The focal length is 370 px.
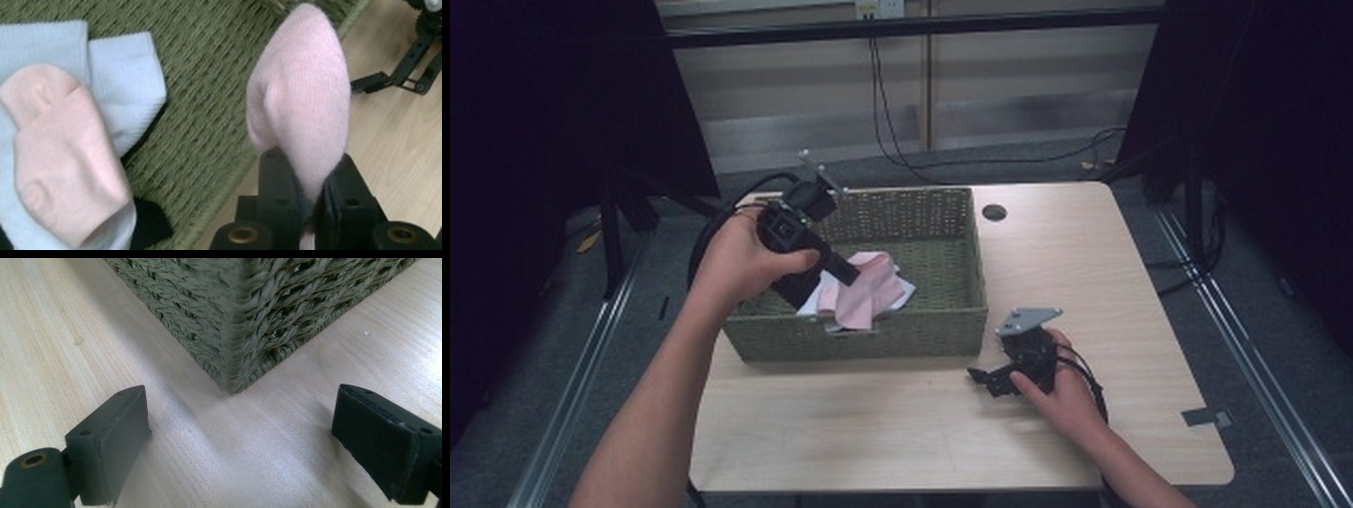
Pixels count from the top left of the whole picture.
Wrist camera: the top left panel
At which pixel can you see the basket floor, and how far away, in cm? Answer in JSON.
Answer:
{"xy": [185, 26], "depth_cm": 33.5}

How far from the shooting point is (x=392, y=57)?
0.360 metres

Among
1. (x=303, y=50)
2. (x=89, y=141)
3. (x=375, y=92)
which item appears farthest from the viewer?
(x=375, y=92)

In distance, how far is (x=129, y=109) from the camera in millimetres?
292

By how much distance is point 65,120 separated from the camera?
255 millimetres

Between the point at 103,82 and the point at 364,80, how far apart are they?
0.220m

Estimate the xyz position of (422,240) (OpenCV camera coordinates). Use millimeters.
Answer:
(38, 22, 63)

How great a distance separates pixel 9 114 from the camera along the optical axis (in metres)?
0.260

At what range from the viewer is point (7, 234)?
250 mm

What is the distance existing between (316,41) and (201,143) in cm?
22.7

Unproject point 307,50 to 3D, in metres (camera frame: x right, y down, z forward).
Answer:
(0.022, -0.019, 0.092)

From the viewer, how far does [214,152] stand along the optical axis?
0.311 metres

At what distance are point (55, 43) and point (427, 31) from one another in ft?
0.979

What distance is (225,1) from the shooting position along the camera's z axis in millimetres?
346

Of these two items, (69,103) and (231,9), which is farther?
(231,9)

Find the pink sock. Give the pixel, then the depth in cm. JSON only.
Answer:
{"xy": [299, 103], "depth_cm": 9.4}

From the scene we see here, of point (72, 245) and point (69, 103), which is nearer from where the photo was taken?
point (72, 245)

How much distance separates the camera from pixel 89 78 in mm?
298

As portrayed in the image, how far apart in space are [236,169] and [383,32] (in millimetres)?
259
